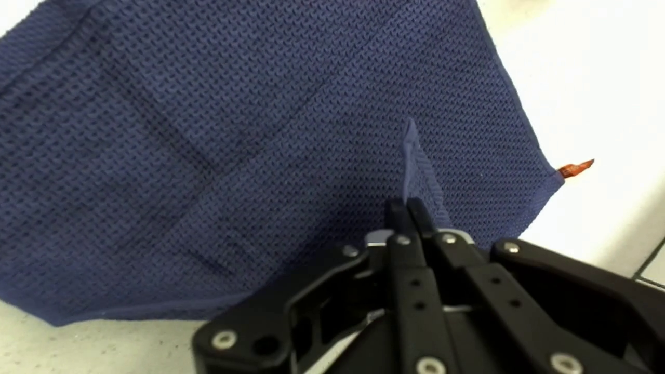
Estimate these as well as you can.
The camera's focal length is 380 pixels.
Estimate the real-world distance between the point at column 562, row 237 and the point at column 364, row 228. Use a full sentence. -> The segment joining the point at column 562, row 237 and the point at column 364, row 228 has a length of 222 millimetres.
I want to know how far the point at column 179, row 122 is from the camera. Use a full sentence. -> The distance from the camera to the point at column 179, row 122 is 205 millimetres.
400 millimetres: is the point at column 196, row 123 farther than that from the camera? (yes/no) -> No.
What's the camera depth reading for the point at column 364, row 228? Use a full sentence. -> The point at column 364, row 228 is at a depth of 269 millimetres.
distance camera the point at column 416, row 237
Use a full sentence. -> Relative to the camera, the point at column 416, row 237 sits at a depth of 127 millimetres.
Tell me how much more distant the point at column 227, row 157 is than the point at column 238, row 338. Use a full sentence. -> The distance from the camera to the point at column 227, row 157 minus the distance to the point at column 238, row 338 comes out to 136 millimetres.
